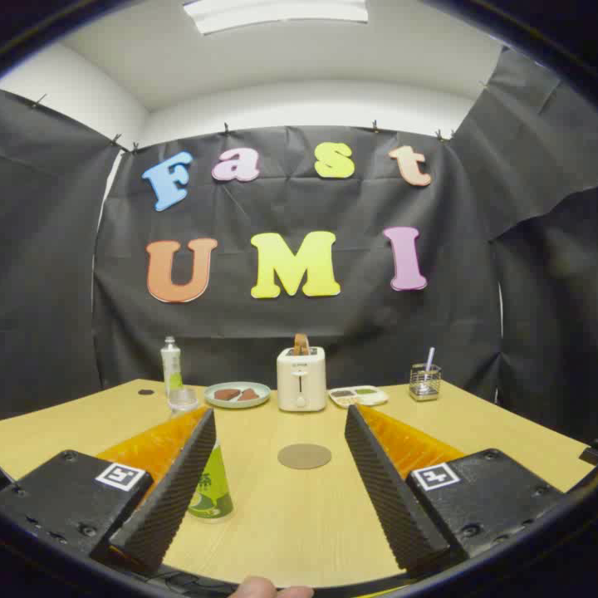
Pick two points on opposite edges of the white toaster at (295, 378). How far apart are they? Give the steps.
True span ≈ 12.1 cm
Edge pixels: (276, 378), (325, 378)
Span in pixels = 325 - 276 = 49 px
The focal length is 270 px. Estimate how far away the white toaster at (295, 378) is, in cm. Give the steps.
Distance = focal length * true span / span in pixels = 270 * 12.1 / 49 = 66.7 cm
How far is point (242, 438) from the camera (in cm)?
47.9
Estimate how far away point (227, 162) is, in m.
1.08
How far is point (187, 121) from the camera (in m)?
1.21
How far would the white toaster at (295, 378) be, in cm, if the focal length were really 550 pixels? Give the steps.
Distance = focal length * true span / span in pixels = 550 * 12.1 / 49 = 135.8 cm
